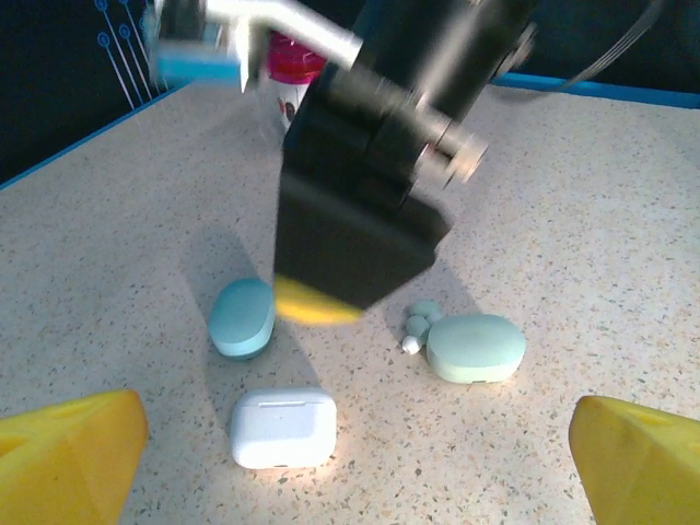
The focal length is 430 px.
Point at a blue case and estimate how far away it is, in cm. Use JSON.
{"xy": [242, 317], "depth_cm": 28.3}
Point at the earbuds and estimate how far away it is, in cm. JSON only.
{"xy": [416, 326], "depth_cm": 28.8}
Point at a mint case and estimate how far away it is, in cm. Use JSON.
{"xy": [476, 347], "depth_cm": 25.6}
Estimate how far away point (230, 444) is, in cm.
24.8
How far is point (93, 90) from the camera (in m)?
0.57
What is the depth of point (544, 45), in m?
0.60
